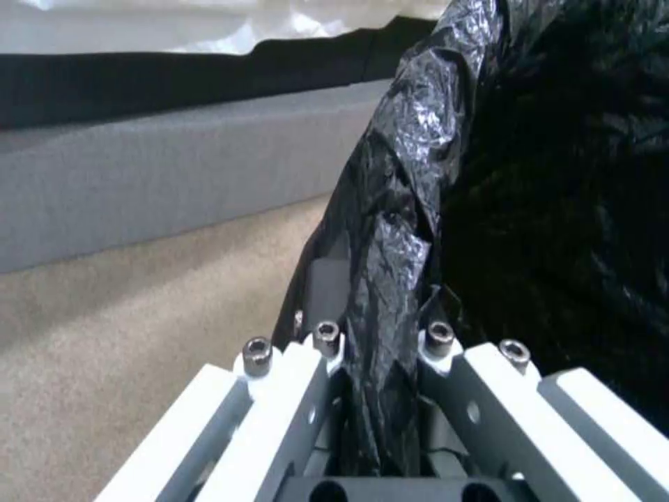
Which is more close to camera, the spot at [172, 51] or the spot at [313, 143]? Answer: The spot at [172, 51] and the spot at [313, 143] differ in depth, and the closer of them is the spot at [172, 51].
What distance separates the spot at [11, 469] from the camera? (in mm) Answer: Relative to the camera, the spot at [11, 469] sits at a depth of 324 mm.
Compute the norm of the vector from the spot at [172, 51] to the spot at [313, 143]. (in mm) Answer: The direct distance between the spot at [172, 51] and the spot at [313, 143] works out to 290 mm.
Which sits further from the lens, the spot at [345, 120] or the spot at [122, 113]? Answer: Between the spot at [122, 113] and the spot at [345, 120], the object deeper in the scene is the spot at [345, 120].
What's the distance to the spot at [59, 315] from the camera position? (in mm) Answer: Judging by eye, the spot at [59, 315] is 412 mm from the camera.
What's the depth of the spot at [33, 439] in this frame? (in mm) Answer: Looking through the camera, the spot at [33, 439] is about 342 mm away.
